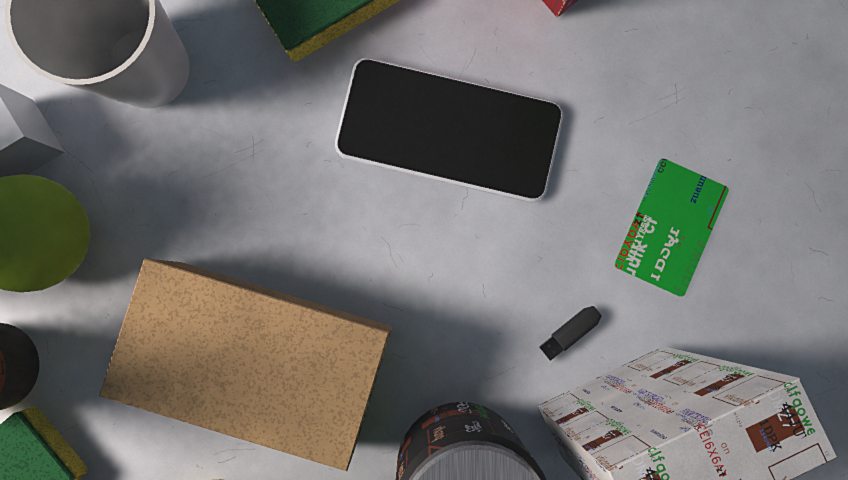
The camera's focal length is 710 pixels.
distance from the cup at [102, 47] to the spot at pixel [378, 310] - 10.4 in.
the plug at [571, 332] distance from viewpoint - 19.3 in.
the box at [688, 422] range from camera - 13.1 in.
the box at [688, 422] distance from the plug at [571, 332] - 6.3 in.
